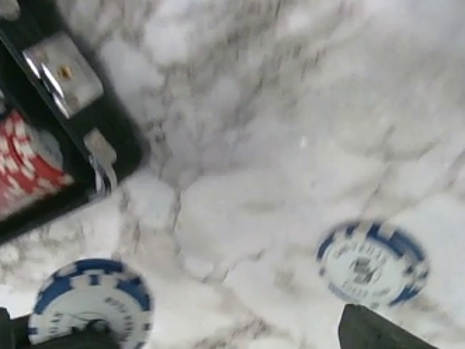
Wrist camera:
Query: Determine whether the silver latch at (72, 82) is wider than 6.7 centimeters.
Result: no
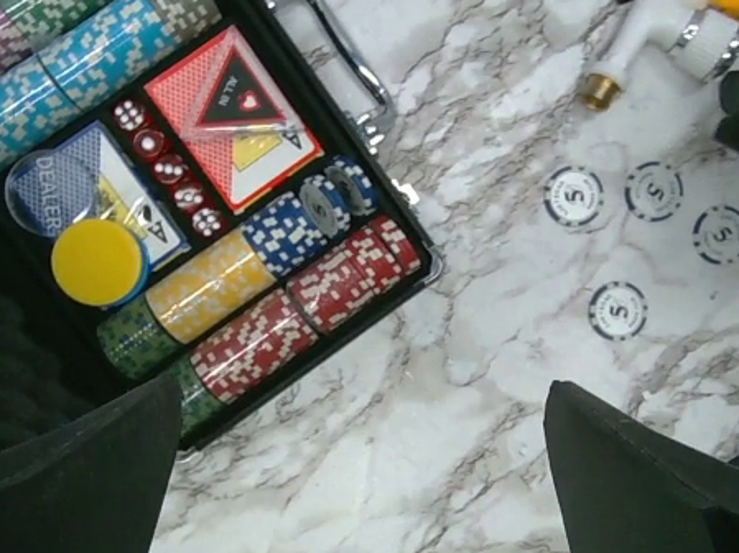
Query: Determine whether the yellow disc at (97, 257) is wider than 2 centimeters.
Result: yes
